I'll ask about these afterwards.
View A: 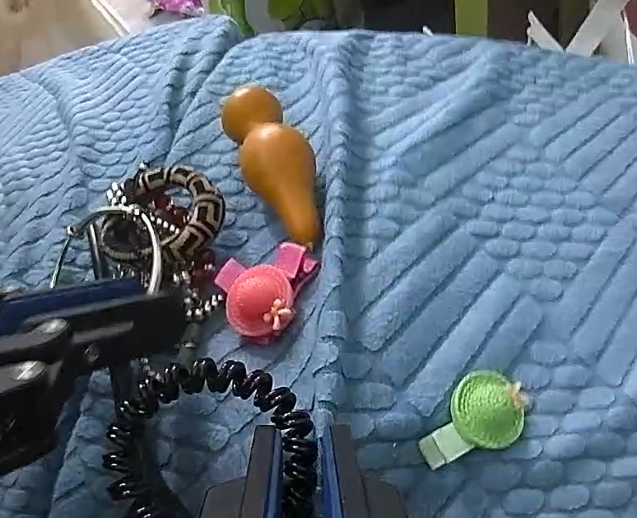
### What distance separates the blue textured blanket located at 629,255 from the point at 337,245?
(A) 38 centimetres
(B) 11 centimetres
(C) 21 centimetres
B

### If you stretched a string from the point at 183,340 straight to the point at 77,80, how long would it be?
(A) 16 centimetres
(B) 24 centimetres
B

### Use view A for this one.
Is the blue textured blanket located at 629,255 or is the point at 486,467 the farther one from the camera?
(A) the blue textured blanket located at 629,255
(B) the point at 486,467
A

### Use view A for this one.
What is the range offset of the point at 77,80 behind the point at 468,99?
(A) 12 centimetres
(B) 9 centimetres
B

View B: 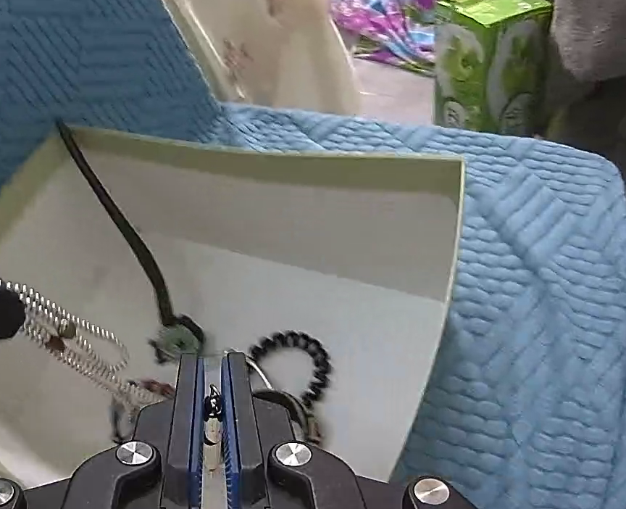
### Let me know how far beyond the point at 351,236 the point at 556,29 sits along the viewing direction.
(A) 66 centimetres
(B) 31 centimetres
B

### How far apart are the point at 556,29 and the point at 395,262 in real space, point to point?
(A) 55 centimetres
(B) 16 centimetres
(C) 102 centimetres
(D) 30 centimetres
A

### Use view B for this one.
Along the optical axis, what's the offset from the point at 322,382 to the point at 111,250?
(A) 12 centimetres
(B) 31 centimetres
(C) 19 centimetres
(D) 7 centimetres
D

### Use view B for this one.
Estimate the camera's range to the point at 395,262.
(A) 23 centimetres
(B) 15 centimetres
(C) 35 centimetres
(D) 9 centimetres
A

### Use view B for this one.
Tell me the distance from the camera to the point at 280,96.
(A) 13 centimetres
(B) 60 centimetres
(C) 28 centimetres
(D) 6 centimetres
B

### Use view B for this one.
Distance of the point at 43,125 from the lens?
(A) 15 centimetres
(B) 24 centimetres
B

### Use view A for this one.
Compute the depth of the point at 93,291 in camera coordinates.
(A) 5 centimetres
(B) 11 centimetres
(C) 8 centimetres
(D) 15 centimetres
D

